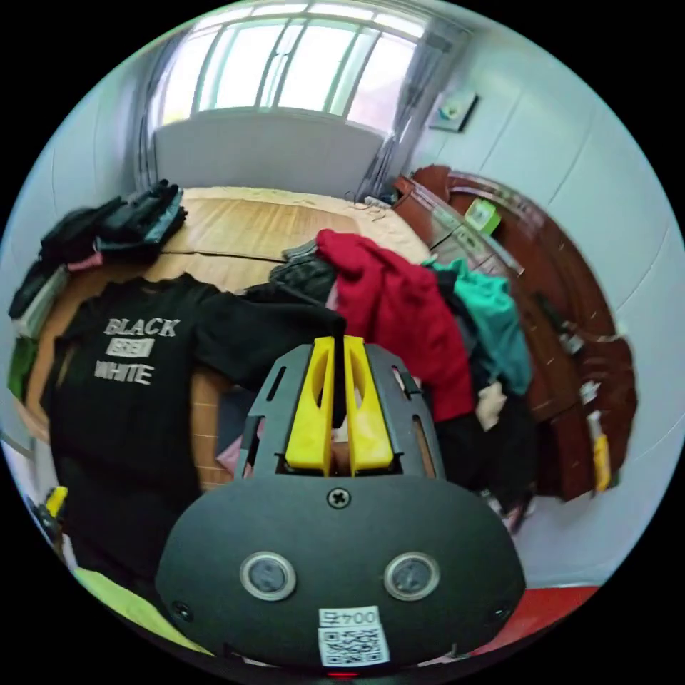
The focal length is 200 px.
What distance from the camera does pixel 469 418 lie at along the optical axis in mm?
474

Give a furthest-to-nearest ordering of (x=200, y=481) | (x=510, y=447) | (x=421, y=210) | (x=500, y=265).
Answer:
(x=421, y=210) > (x=500, y=265) > (x=510, y=447) > (x=200, y=481)

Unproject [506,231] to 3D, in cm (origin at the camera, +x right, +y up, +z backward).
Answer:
(96.7, 69.6, -82.1)

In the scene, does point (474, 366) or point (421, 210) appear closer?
point (474, 366)

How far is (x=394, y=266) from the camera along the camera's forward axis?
0.527 m

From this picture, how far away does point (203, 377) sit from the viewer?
46.2cm

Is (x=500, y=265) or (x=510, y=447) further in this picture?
(x=500, y=265)

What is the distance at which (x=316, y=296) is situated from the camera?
59.3cm

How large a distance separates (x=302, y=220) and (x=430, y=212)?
92.0 centimetres

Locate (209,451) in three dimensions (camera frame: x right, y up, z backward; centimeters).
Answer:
(-31.8, -24.1, -37.3)

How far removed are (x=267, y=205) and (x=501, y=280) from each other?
1489 millimetres

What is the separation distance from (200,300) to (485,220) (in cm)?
146.5

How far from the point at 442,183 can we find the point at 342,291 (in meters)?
1.616

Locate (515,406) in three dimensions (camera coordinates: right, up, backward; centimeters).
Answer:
(61.7, -20.4, -54.1)

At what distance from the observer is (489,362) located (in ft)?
1.945

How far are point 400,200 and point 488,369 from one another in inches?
67.34

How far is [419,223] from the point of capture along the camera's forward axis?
4.140 feet

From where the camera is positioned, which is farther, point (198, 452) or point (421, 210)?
point (421, 210)

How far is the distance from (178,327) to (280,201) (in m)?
1.271

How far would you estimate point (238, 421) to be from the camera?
1.393ft

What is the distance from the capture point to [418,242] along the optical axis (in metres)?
1.209

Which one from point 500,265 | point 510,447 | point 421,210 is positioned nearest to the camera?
point 510,447

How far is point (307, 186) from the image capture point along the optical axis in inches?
73.53
